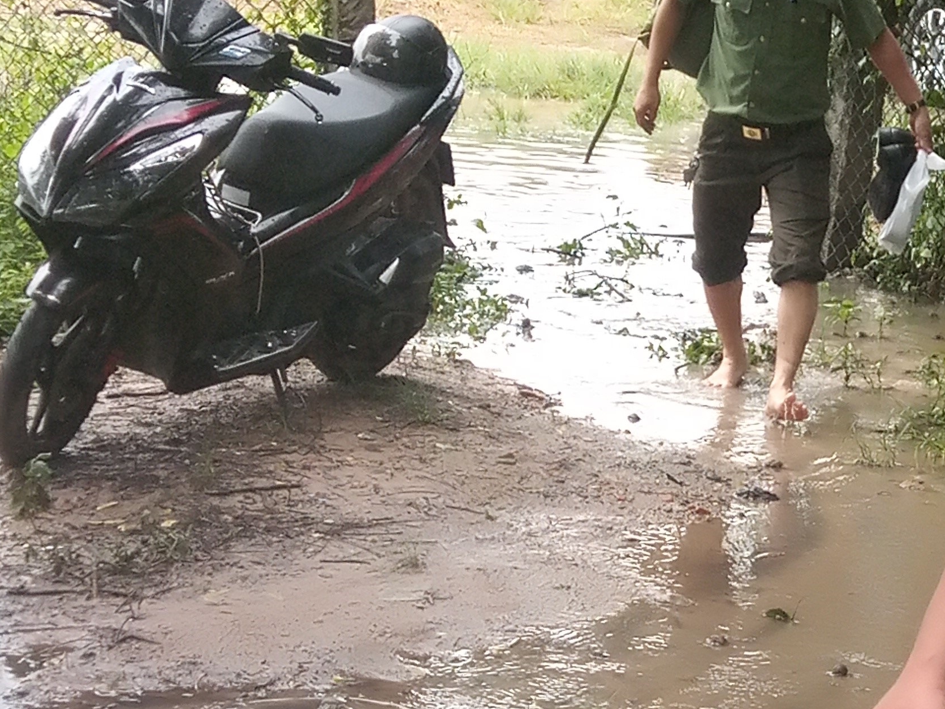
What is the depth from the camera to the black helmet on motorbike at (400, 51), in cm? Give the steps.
Opposite edges: (352, 51), (448, 51)
Actual size across the line of sight ≈ 29.2 cm
Apparent size = 448 − 352 = 96 px
Focal length ≈ 2400 px
Distance = focal length × actual size ÷ apparent size = 2400 × 29.2 ÷ 96 = 730.0 cm
